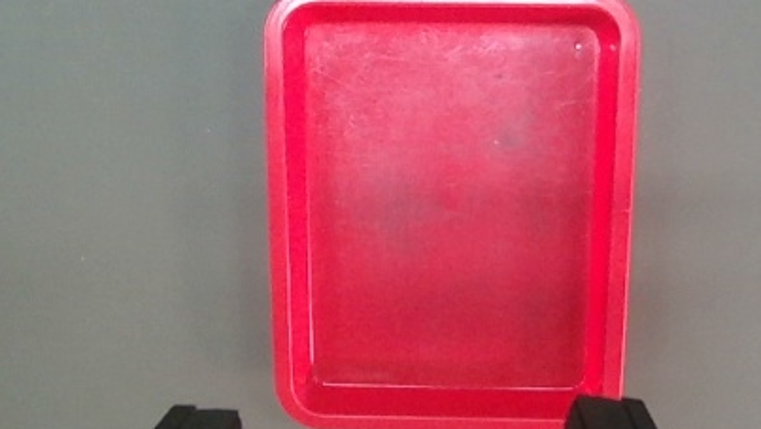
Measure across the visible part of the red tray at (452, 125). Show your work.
Physical size: about 26.2 cm
Edge pixels: (271, 208), (630, 211)
Size in pixels = sqrt((630 - 271)^2 + (211 - 208)^2) = 359 px
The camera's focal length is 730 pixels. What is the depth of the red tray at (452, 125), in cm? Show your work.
Depth = focal length * physical size / size in pixels = 730 * 26.2 / 359 = 53.3 cm
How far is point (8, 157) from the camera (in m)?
0.564
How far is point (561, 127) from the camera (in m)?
0.547
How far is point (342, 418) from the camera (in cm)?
56.2
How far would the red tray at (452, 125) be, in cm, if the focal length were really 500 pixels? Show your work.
Depth = focal length * physical size / size in pixels = 500 * 26.2 / 359 = 36.5 cm
